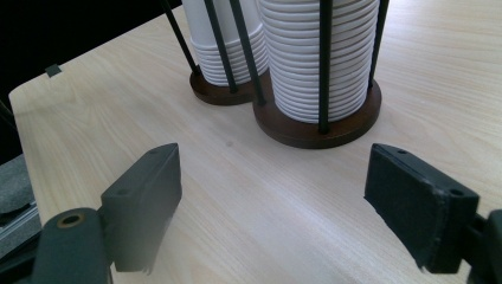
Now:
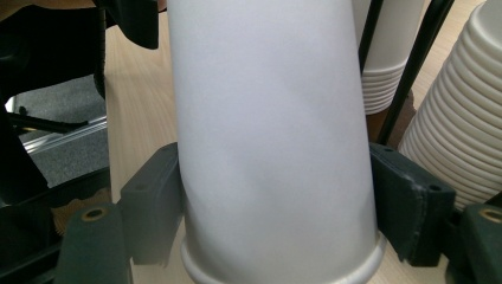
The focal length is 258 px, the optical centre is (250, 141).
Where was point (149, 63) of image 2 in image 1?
[63, 104]
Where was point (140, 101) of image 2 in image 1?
[58, 136]
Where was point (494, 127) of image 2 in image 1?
[294, 40]
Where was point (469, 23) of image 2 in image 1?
out of view
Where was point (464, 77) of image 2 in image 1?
[267, 14]
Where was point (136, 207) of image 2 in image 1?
on the gripper
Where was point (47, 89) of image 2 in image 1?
out of view
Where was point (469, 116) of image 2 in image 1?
[281, 39]
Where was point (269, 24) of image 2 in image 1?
out of view
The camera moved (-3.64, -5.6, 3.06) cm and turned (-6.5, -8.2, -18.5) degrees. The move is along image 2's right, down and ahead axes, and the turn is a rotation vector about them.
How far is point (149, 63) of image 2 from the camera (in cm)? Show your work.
Match in image 1: (63, 104)
Lens distortion: small
With the camera's turn undone = (63, 104) rotated by (6.5, 8.2, 18.5) degrees = (133, 29)
Parallax in y = 29 - 63 = -34 px
Pixels from centre = 29 - 141 = -112 px
Depth = (focal length * move down - pixels from centre * move ahead) / parallax = (258 * (-5.6) - (-112) * 3.06) / (-34) = (-1444.8 - (-342.72)) / (-34) = -1102.08 / (-34) = 32.4 cm
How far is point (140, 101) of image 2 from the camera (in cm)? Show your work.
Match in image 1: (58, 136)
Lens distortion: small
With the camera's turn undone = (58, 136) rotated by (6.5, 8.2, 18.5) degrees = (121, 57)
Parallax in y = 57 - 101 = -44 px
Pixels from centre = 57 - 141 = -84 px
Depth = (focal length * move down - pixels from centre * move ahead) / parallax = (258 * (-5.6) - (-84) * 3.06) / (-44) = (-1444.8 - (-257.04)) / (-44) = -1187.76 / (-44) = 27.0 cm
